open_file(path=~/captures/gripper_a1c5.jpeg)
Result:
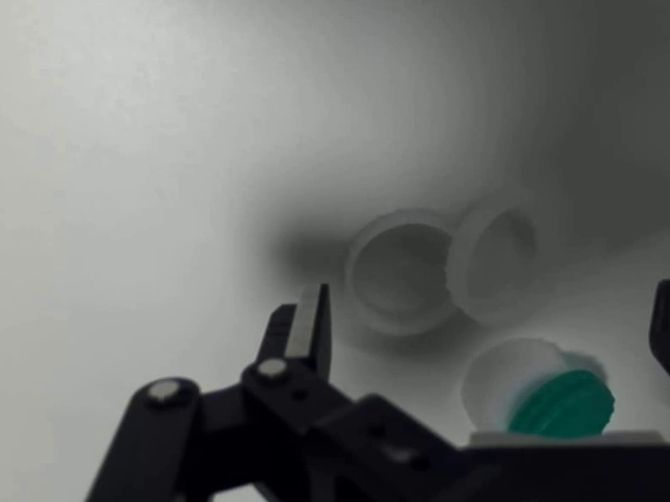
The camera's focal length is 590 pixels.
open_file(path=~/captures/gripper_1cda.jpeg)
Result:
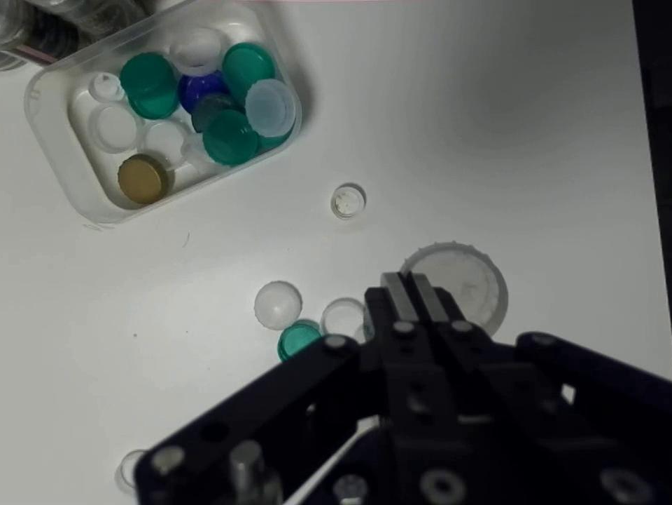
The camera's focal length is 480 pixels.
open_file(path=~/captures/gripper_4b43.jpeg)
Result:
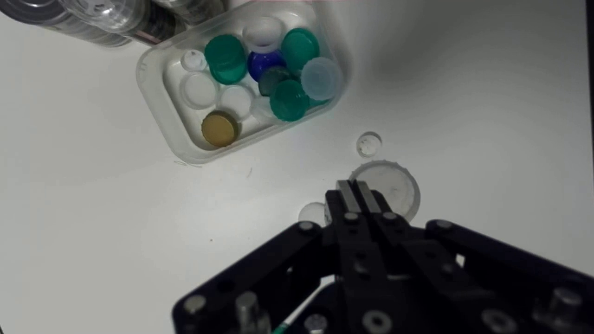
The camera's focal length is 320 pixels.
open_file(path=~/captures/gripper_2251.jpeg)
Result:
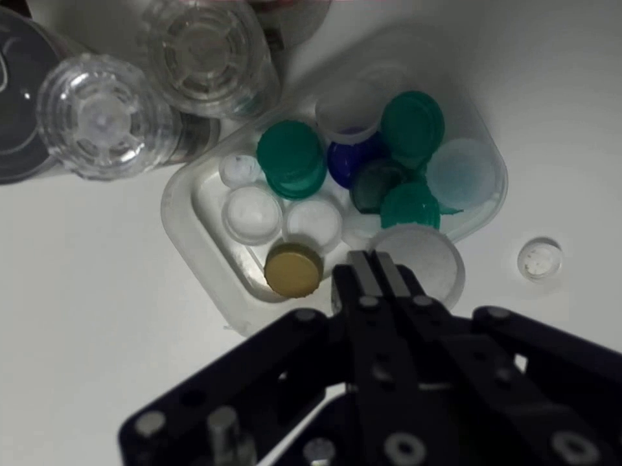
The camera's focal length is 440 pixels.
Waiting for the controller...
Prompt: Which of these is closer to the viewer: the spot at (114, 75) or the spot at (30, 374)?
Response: the spot at (114, 75)

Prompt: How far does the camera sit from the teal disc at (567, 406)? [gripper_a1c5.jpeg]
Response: ~7.7 inches

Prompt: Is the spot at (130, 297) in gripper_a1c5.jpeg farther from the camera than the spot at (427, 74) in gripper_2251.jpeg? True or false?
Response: false

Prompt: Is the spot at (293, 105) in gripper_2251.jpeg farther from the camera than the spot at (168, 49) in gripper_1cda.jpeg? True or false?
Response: false

